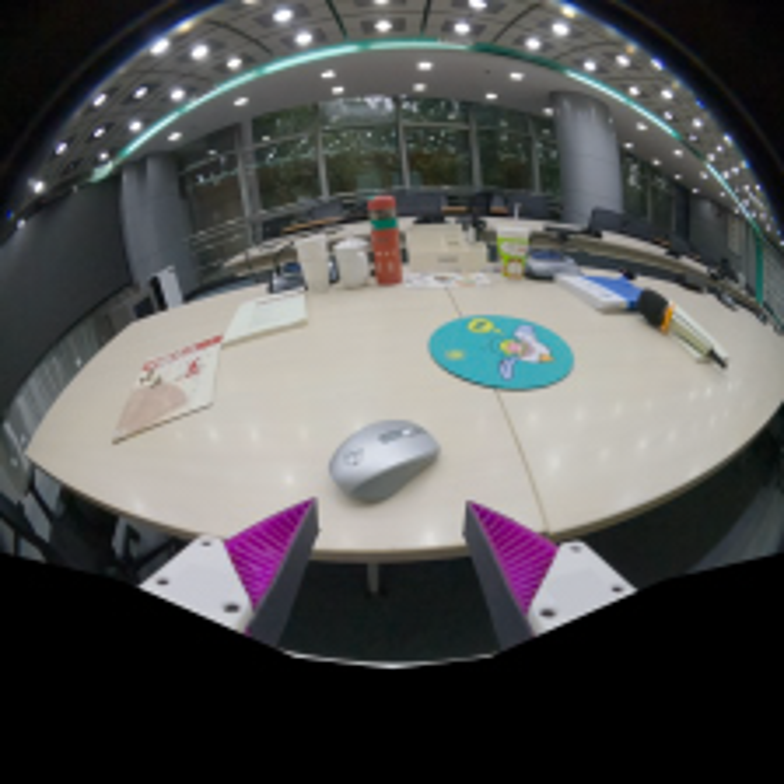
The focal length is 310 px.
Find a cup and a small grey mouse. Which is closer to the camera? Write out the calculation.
Cup: pixel (313, 250), depth ~ 66.1 cm
Small grey mouse: pixel (379, 460), depth ~ 24.2 cm
Depths: 24.2 < 66.1
Closer: small grey mouse
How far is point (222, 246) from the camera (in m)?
4.413
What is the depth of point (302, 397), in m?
0.376
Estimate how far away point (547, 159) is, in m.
3.936
